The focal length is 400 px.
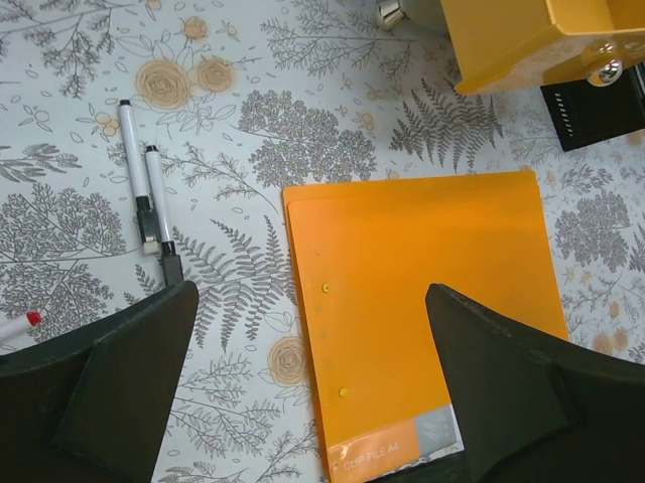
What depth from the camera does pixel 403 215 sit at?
1.216 feet

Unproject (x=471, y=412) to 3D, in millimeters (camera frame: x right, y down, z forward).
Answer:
(44, 47, 109)

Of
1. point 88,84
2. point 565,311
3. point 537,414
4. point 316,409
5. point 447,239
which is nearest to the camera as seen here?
point 537,414

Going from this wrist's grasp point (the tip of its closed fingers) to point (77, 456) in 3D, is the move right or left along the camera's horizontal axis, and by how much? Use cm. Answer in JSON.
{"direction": "left", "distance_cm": 4.6}

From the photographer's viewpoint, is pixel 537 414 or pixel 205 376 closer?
pixel 537 414

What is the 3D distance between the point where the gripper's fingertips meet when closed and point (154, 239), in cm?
17.1

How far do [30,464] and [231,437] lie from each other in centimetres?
25.4

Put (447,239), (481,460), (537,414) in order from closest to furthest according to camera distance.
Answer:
(537,414) → (481,460) → (447,239)

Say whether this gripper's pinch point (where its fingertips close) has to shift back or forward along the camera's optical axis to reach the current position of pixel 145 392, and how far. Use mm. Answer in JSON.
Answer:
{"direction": "back", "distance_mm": 42}

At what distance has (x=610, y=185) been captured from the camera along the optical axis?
1.684ft

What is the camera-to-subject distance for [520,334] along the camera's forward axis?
3.70 inches

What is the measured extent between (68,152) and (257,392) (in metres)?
0.222

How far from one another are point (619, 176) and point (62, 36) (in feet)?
2.094

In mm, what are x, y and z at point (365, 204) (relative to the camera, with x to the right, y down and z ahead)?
(45, -36, 356)

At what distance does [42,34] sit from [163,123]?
0.311 feet

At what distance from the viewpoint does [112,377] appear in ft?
0.295

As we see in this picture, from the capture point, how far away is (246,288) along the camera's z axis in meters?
0.311

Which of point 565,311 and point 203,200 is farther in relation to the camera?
point 565,311

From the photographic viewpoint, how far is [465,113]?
42.0 cm

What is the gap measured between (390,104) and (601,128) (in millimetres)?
252

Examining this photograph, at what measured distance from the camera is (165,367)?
0.121 metres

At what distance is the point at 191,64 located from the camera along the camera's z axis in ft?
1.012

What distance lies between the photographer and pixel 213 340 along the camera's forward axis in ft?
0.977

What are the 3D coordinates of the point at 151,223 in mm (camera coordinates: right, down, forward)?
(-115, -15, 278)

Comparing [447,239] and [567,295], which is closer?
[447,239]

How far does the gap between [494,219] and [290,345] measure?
0.256 m

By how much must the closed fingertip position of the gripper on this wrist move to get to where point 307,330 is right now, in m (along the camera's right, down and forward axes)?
(-0.004, 0.051, 0.170)
